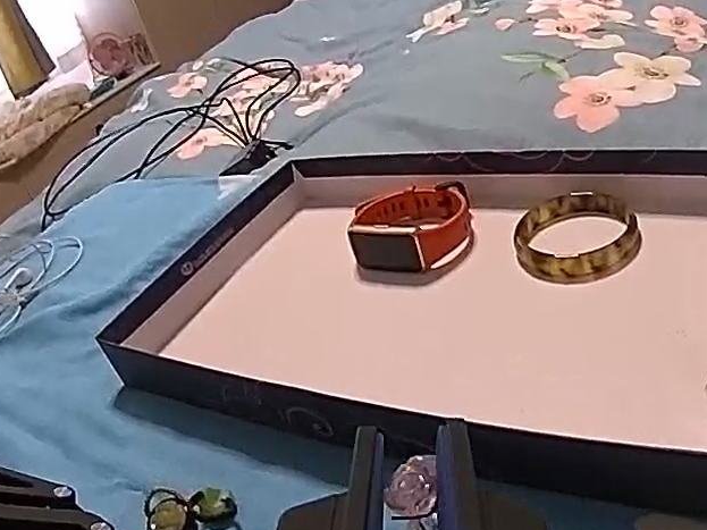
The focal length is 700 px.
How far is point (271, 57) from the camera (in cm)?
122.5
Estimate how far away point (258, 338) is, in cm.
34.9
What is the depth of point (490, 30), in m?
0.762
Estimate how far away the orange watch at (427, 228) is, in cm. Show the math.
Actual size: about 6.3 cm
Opposite edges: (350, 238), (471, 223)
Apparent size = sqrt((471 - 350)^2 + (238 - 223)^2) = 122 px
Distance from the camera = focal length * actual size / apparent size = 700 * 6.3 / 122 = 36.1 cm
